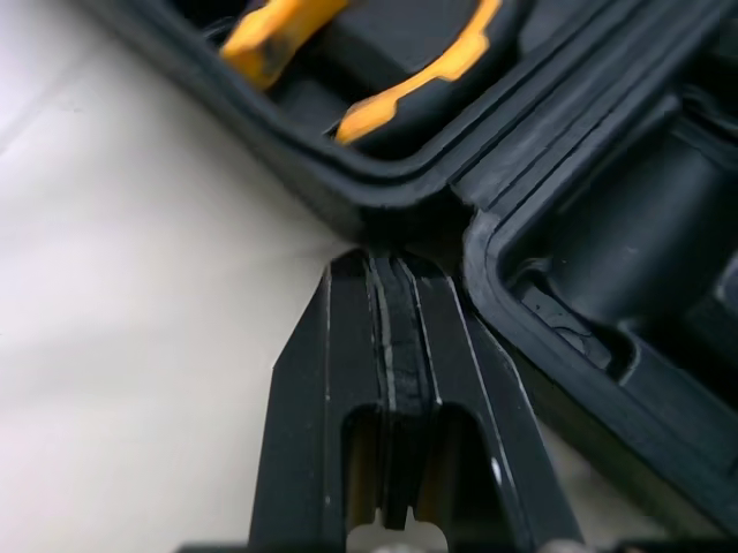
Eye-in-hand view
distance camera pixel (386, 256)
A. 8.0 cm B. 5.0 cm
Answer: A
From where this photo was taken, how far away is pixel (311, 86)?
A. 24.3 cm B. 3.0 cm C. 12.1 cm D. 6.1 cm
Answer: C
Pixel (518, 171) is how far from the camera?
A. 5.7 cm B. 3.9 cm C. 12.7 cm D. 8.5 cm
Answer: D
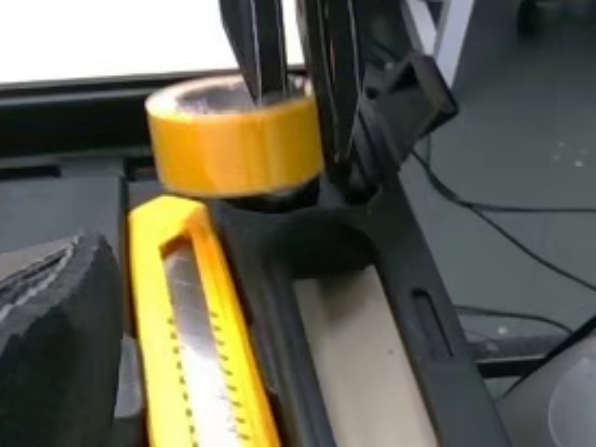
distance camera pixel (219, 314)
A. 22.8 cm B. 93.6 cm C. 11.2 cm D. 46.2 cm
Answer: A
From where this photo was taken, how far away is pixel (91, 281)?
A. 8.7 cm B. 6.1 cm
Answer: A
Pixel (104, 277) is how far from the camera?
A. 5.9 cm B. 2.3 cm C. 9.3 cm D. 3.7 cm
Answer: C
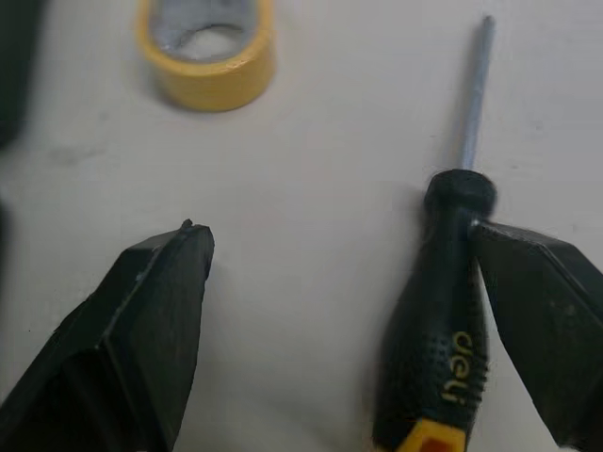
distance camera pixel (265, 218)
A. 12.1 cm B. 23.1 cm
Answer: A
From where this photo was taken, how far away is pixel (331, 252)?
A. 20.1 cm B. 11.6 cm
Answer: B
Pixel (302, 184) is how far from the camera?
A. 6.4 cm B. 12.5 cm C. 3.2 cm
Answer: B
